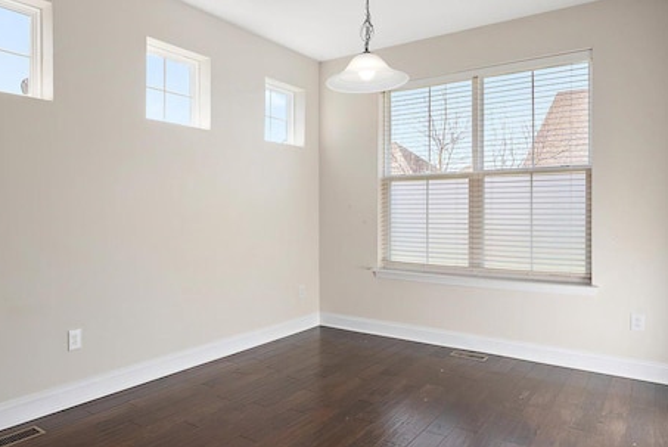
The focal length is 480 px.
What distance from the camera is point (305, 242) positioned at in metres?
5.06

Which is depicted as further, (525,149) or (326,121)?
(326,121)

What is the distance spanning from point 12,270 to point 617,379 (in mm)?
4109

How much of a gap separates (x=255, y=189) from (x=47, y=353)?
7.00ft

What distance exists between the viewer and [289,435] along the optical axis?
2.65 meters

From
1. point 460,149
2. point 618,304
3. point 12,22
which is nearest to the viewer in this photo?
point 12,22

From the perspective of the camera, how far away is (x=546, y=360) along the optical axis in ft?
12.9

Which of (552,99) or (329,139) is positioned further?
(329,139)

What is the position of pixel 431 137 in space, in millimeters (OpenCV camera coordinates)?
(916, -809, 4545)

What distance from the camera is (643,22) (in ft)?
11.5

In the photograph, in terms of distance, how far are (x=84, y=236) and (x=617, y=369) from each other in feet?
12.8

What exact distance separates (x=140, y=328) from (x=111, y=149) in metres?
1.28

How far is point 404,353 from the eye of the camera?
4191 mm

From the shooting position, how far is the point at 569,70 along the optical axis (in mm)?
3852

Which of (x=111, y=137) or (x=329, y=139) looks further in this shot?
(x=329, y=139)

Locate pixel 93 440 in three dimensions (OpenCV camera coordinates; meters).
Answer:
(-1.30, 1.17, 2.58)

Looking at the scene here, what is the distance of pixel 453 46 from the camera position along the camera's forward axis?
4.36 meters

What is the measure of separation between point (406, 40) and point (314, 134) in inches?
52.1

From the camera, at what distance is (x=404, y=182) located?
4.74 metres

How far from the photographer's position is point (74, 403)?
3039mm

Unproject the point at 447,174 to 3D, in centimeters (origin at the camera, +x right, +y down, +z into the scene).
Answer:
(104, -45, 445)

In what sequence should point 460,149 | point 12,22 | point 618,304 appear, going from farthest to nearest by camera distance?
point 460,149 → point 618,304 → point 12,22

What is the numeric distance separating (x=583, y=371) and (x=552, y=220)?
1.18 m
